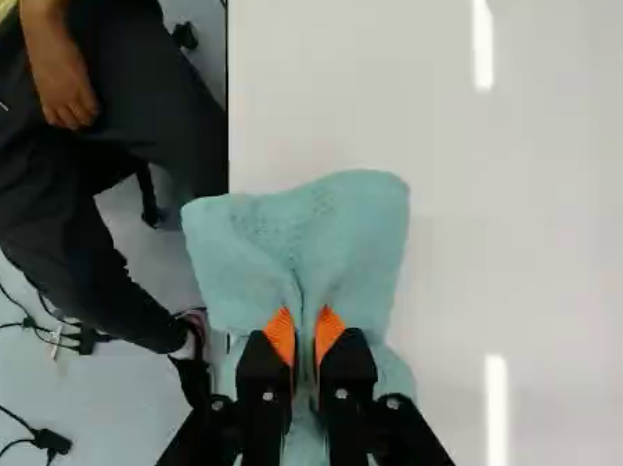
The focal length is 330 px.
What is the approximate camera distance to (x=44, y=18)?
0.41 m

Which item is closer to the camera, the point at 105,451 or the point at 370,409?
the point at 370,409

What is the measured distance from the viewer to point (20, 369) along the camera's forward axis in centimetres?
106.2

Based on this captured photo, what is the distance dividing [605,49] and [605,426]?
0.32m

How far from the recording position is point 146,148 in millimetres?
511

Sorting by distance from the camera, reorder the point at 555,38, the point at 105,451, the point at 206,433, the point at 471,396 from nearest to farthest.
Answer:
the point at 206,433 < the point at 471,396 < the point at 555,38 < the point at 105,451

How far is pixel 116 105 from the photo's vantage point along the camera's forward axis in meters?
0.50

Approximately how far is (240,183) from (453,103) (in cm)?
19.8

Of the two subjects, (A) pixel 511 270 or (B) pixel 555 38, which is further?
(B) pixel 555 38

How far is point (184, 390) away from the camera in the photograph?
0.98 meters

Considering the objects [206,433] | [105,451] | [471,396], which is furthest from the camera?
[105,451]

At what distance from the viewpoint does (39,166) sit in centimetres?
52.0

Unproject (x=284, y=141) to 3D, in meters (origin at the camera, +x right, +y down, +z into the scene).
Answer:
(-0.024, -0.080, 0.299)

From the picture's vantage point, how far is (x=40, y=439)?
3.319 feet

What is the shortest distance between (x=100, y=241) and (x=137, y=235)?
55.8 cm

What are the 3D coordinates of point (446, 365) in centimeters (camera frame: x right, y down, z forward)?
(11.2, 11.1, 26.7)

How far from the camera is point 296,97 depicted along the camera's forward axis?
0.30 metres

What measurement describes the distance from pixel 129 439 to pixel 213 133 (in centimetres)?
107.7

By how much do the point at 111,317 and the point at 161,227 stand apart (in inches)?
20.44

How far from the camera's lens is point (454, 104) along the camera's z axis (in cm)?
29.9

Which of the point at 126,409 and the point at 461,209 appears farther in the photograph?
the point at 126,409

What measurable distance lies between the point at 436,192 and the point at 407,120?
0.07 m

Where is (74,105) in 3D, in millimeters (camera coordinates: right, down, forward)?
(-339, -181, 475)
